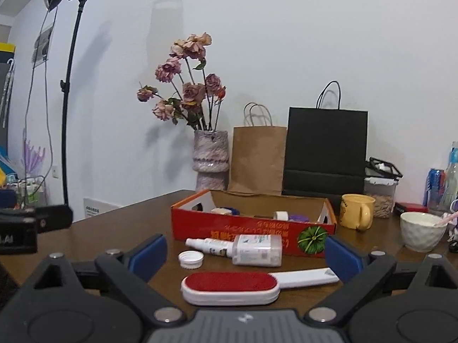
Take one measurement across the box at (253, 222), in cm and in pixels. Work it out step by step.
True size: about 31.9 cm
Opposite edges: (171, 216), (335, 228)
Apparent size = sqrt((335 - 171)^2 + (228 - 216)^2) = 164 px
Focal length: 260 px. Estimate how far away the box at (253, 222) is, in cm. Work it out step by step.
Distance from the camera = focal length * true size / apparent size = 260 * 31.9 / 164 = 50.6 cm
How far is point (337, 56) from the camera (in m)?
0.815
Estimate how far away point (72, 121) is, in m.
1.344
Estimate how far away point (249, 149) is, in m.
0.907
